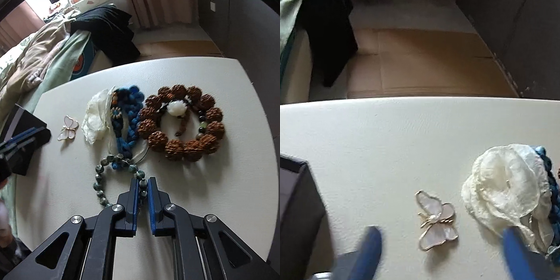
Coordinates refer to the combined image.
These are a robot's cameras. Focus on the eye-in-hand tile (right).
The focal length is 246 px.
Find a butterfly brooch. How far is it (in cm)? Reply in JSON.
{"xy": [436, 220], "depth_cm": 16.9}
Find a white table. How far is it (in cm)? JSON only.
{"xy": [400, 145], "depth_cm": 19.3}
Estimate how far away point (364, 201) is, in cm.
16.2
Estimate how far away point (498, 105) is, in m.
0.245
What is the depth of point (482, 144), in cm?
21.3
